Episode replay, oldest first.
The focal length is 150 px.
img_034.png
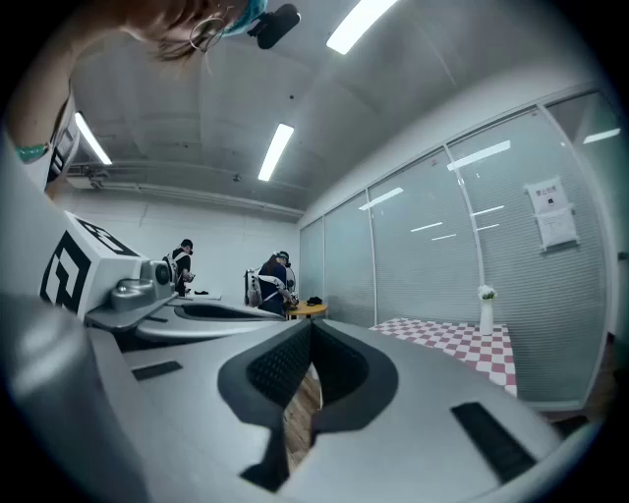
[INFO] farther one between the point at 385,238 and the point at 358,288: The point at 358,288.
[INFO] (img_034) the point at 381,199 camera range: 1.71 metres.
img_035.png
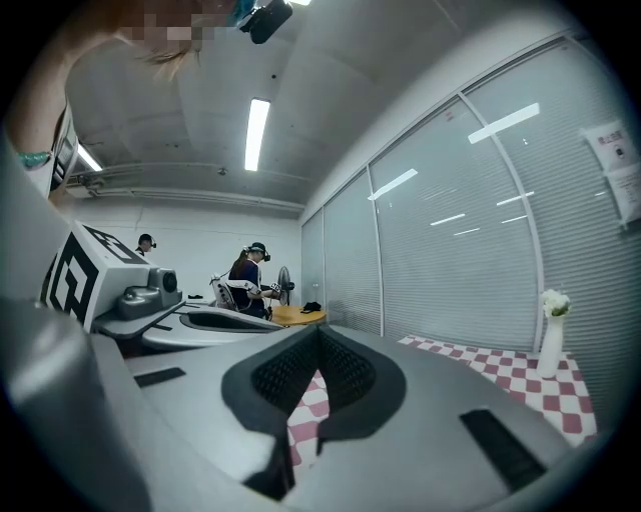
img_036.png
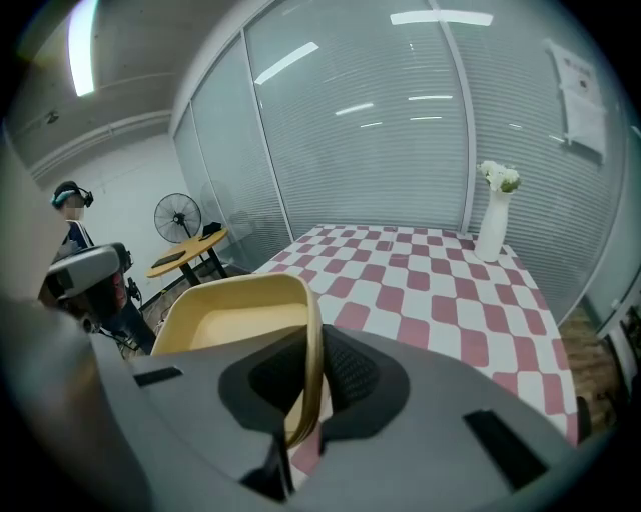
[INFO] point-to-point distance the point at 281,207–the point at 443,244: 1.02 metres.
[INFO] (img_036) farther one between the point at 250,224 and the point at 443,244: The point at 250,224.
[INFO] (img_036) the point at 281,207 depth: 1.08 metres.
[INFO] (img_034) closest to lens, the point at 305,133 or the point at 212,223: The point at 305,133.
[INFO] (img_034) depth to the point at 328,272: 2.50 metres.
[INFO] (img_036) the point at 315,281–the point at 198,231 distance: 2.73 metres.
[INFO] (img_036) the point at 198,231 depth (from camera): 2.15 metres.
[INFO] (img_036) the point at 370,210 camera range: 0.77 metres.
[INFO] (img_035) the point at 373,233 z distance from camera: 1.40 metres.
